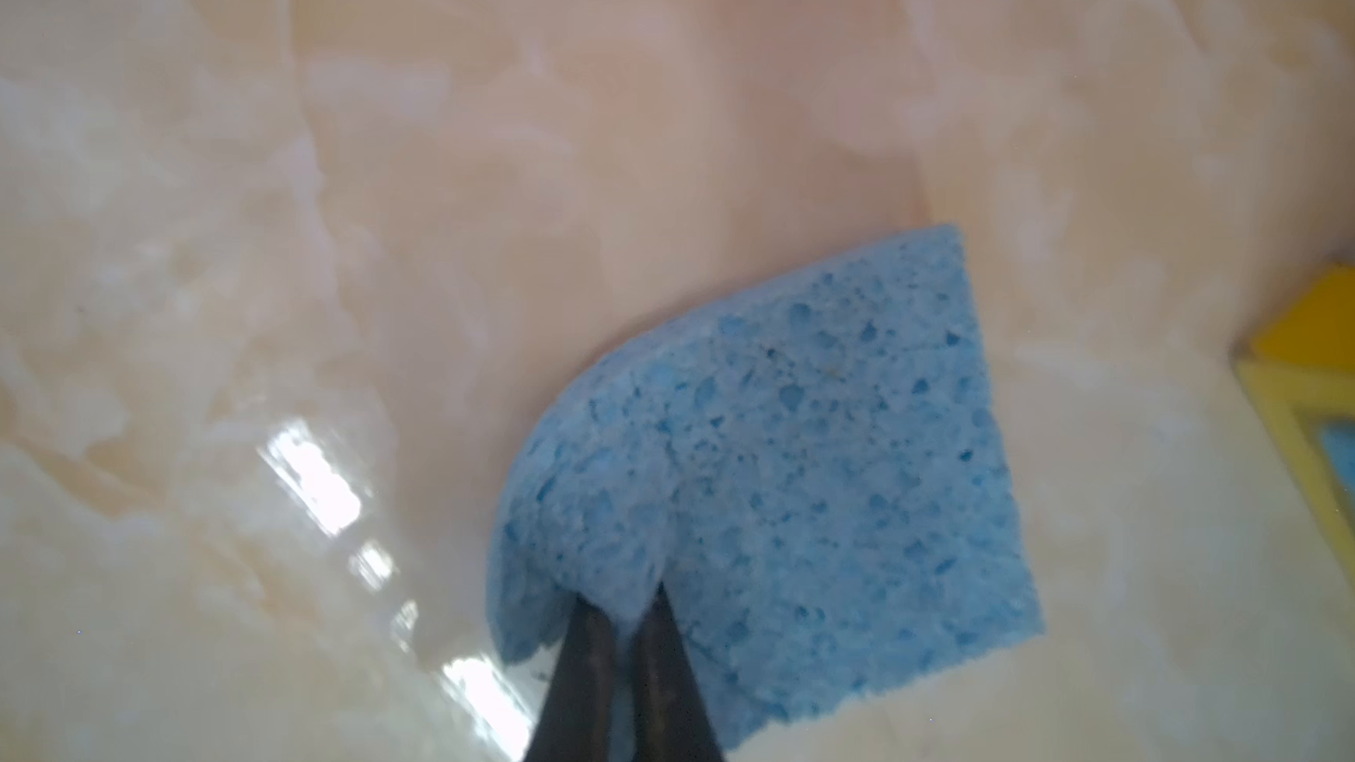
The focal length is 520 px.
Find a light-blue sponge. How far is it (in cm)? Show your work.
Position in the image: (779, 443)
Endpoints: (487, 611), (996, 424)
Span in the image = sqrt((996 - 487)^2 + (611 - 424)^2) = 542 px
True span ≈ 9.3 cm
Distance from the camera = focal length * true span / span in the image = 520 * 9.3 / 542 = 8.9 cm
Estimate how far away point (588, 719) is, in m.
0.063
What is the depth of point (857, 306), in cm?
9.1
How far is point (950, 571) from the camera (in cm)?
9.3
